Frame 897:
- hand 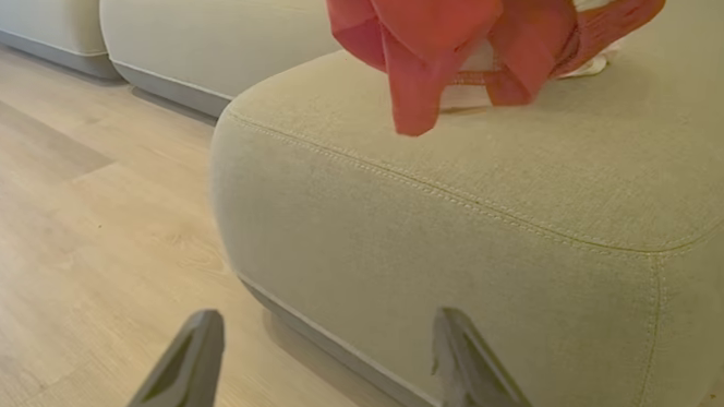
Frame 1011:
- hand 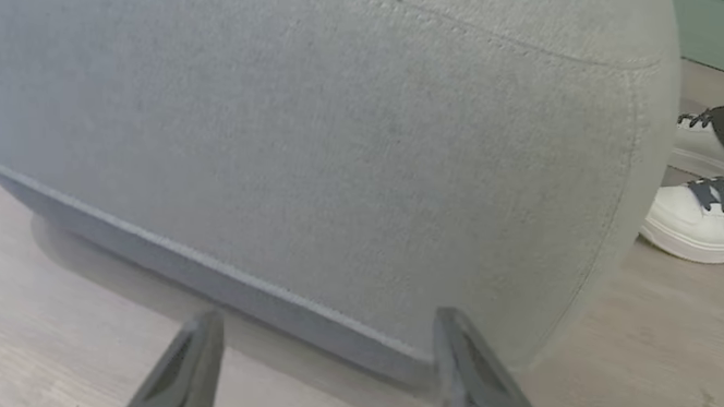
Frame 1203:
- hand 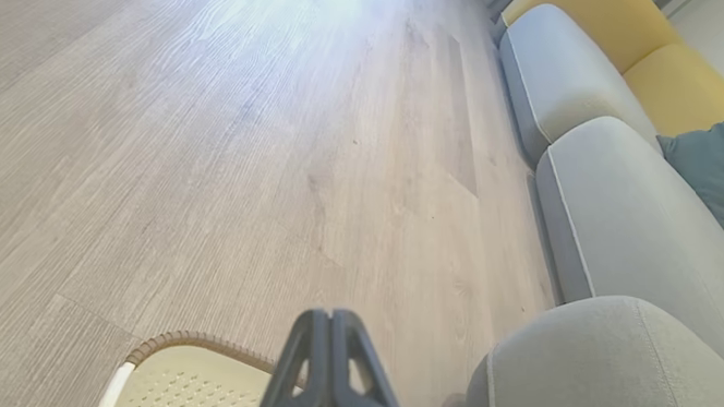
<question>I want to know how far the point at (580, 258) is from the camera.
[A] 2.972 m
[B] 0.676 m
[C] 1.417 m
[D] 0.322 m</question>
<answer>C</answer>
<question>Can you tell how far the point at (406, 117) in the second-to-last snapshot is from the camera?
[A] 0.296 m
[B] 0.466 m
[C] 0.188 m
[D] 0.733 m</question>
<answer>A</answer>
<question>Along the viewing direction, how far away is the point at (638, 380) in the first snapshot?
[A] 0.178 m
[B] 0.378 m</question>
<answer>B</answer>
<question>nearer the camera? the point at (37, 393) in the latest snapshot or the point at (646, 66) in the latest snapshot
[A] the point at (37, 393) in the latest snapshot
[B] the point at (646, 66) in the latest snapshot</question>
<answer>A</answer>
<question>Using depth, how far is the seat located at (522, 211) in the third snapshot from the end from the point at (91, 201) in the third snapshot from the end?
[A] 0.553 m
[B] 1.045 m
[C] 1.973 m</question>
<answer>B</answer>
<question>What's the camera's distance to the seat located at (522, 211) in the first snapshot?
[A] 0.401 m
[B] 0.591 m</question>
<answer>A</answer>
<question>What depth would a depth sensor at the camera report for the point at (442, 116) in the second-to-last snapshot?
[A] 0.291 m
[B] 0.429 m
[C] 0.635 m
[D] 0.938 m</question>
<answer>A</answer>
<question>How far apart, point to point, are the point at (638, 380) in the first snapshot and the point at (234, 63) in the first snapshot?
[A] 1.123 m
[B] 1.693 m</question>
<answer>A</answer>
